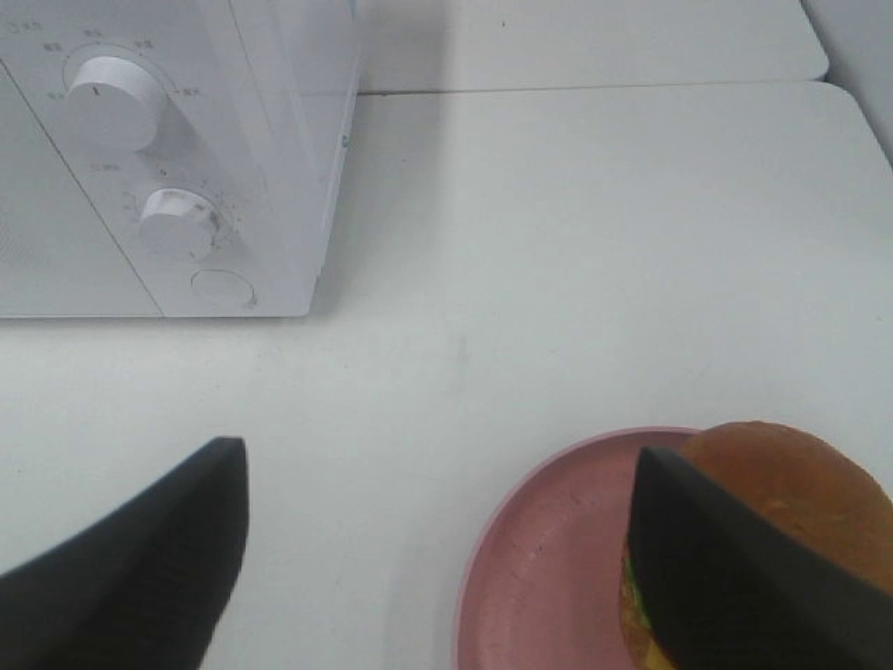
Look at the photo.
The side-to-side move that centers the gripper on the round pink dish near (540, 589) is 5 cm right.
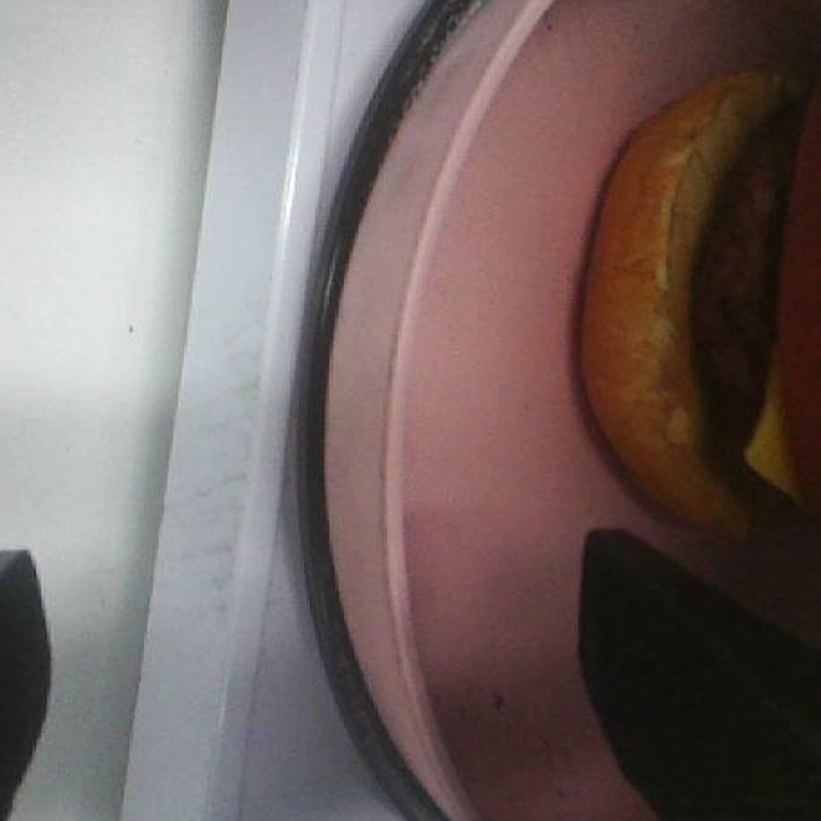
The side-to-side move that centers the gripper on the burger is 8 cm right.
